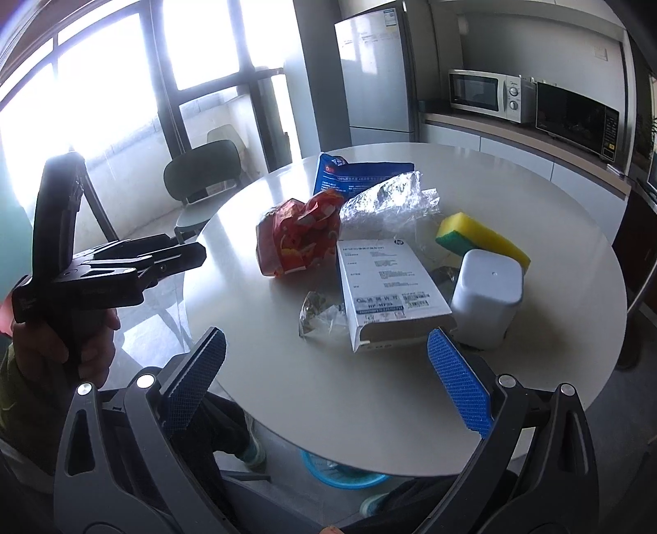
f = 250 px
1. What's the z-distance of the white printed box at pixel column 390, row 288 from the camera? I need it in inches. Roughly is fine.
8in
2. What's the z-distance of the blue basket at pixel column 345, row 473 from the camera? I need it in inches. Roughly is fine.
22in
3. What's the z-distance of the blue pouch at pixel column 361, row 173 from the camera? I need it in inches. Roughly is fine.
14in
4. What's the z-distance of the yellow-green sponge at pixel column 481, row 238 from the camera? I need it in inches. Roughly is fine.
8in
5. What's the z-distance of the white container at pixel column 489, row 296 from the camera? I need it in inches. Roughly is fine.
6in
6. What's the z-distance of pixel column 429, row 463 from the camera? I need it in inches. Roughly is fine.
5in
